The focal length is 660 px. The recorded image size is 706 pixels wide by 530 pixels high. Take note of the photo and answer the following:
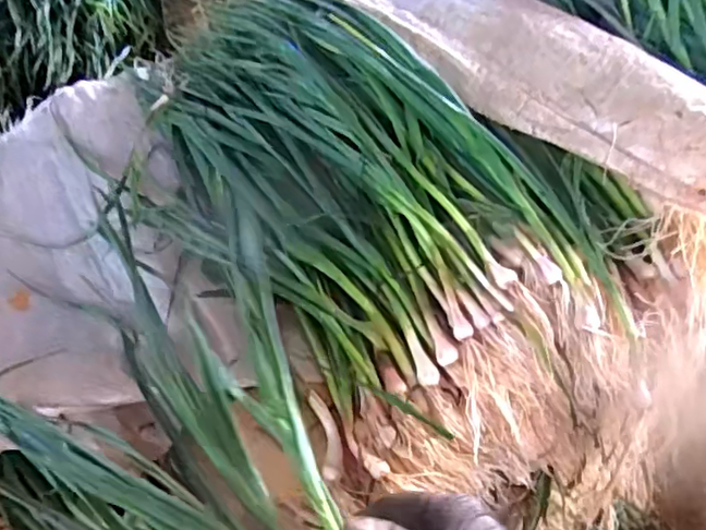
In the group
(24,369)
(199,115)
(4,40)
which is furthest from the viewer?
(4,40)

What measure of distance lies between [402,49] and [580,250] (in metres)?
0.219

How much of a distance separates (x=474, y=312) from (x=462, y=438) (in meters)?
0.091

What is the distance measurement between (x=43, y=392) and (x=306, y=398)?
0.660ft

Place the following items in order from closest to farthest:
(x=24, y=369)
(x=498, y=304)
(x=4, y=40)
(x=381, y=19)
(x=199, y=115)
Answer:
(x=498, y=304), (x=24, y=369), (x=381, y=19), (x=199, y=115), (x=4, y=40)

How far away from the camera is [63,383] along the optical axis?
505 mm

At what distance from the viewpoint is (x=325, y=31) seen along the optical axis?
23.05 inches

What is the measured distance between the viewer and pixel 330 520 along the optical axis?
37.0cm

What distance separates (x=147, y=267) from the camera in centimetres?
55.2

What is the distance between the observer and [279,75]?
641mm

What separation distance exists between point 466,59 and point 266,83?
0.650 ft

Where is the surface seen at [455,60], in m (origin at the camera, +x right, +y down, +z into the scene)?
(0.084, -0.164, 0.550)

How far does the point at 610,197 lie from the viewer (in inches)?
21.31

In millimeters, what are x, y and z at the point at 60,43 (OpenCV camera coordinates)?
(-446, -335, 1072)

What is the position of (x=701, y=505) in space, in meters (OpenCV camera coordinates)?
(0.491, 0.338, 0.872)

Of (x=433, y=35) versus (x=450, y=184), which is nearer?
(x=450, y=184)

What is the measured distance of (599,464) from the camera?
0.508 meters

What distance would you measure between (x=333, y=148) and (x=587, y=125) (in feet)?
0.659

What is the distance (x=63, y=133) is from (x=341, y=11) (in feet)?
1.147

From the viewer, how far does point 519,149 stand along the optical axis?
514mm

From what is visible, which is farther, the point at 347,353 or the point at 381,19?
the point at 381,19

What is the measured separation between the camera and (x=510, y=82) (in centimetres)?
53.9
